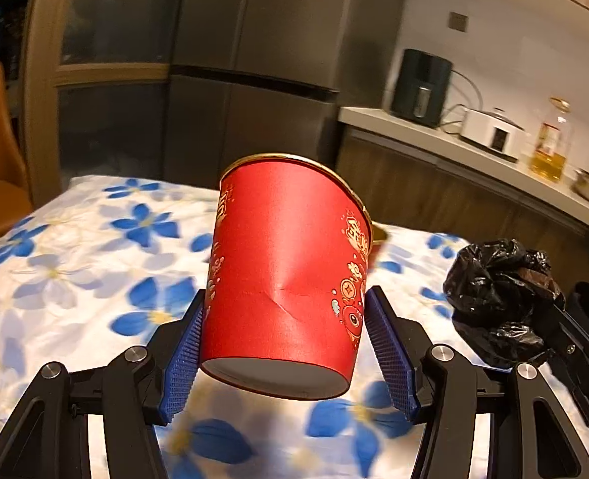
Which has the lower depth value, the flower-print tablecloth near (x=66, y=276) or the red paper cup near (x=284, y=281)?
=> It looks like the red paper cup is nearer.
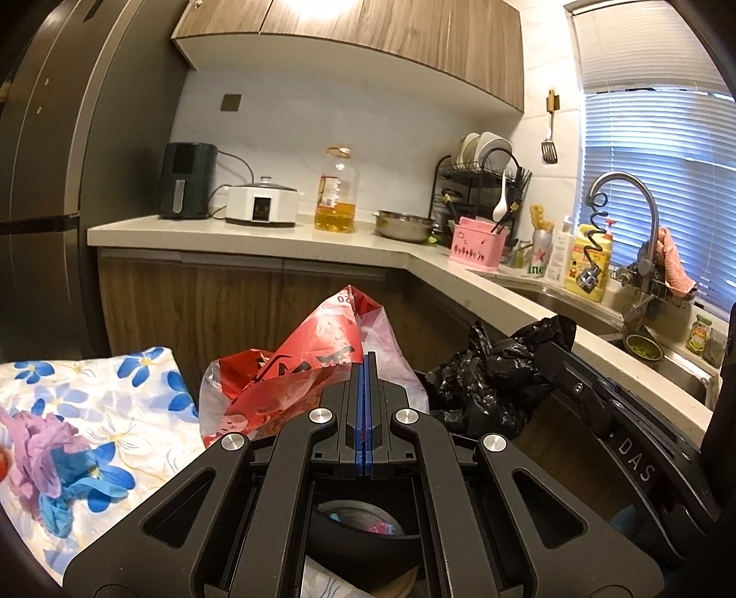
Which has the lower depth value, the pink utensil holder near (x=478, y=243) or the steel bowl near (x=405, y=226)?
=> It looks like the pink utensil holder is nearer.
